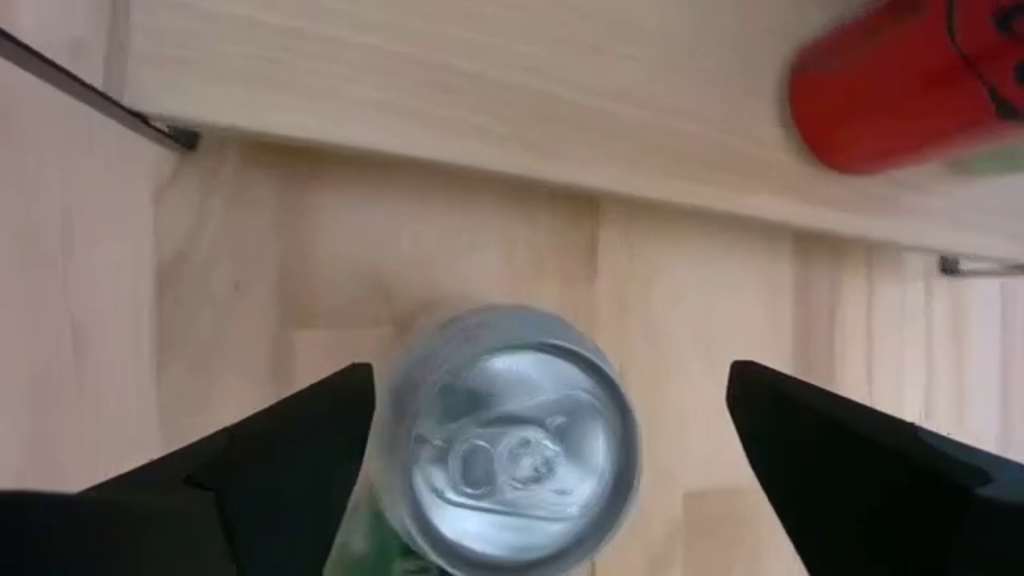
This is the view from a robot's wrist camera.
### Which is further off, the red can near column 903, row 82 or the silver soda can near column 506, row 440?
The red can

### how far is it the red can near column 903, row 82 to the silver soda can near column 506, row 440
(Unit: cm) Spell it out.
Seventeen centimetres

